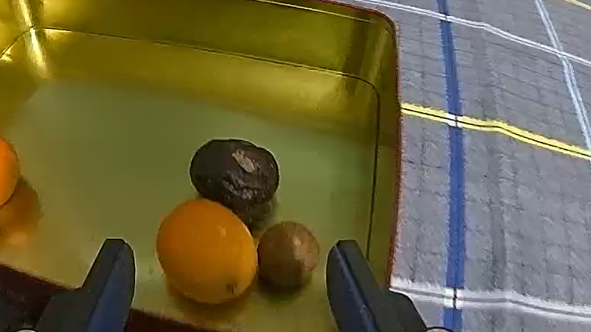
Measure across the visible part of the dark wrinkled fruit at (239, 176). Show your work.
True size ≈ 3.8 cm
Edges: (199, 148), (274, 201)
Size in pixels = sqrt((274 - 199)^2 + (201 - 148)^2) = 92 px
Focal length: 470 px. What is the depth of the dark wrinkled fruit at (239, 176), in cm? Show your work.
Distance = focal length * true size / size in pixels = 470 * 3.8 / 92 = 19.4 cm
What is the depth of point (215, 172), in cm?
18.7
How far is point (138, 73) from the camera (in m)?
0.27
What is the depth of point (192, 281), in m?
0.16
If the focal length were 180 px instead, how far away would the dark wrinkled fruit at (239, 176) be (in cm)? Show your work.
Distance = focal length * true size / size in pixels = 180 * 3.8 / 92 = 7.4 cm
